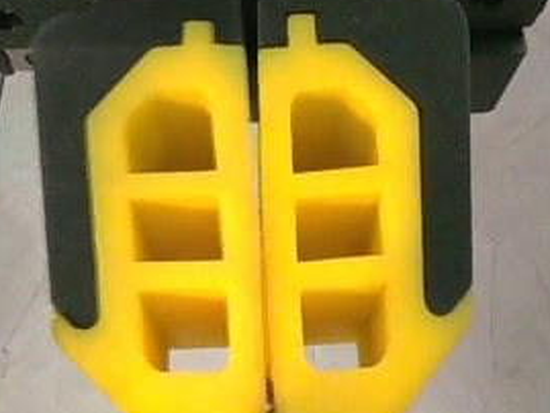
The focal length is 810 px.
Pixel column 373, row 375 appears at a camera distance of ten centimetres.
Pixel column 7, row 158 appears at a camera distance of forty-one centimetres.
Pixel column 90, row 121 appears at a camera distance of ten centimetres.
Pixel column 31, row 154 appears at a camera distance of forty-one centimetres.
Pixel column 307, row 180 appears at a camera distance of ten centimetres.
